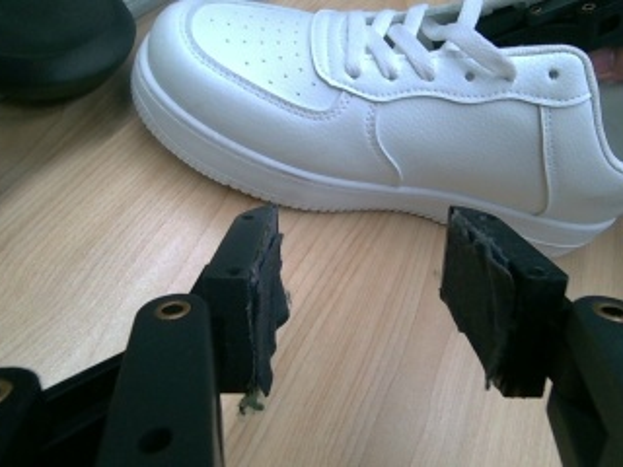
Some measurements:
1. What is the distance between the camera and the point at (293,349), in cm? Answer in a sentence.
The distance between the lens and the point at (293,349) is 19cm.
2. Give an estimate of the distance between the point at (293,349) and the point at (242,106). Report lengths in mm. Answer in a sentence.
The direct distance between the point at (293,349) and the point at (242,106) works out to 108mm.
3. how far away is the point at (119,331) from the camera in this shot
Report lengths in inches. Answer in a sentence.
The distance between the lens and the point at (119,331) is 7in.
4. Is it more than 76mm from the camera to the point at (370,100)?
yes
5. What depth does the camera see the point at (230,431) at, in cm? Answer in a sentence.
Measured from the camera, the point at (230,431) is 17cm away.
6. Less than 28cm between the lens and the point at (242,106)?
yes
